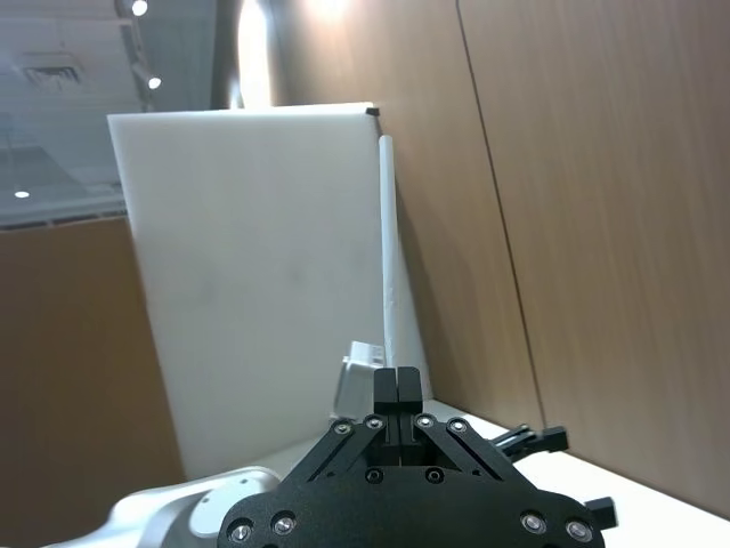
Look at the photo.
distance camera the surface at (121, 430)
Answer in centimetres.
78.9 cm
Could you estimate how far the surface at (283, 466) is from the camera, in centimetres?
83.4 cm
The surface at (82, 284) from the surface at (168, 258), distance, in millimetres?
147 mm
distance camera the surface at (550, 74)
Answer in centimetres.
55.0 cm
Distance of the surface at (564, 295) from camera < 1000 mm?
Yes
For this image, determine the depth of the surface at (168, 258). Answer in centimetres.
82.5 cm
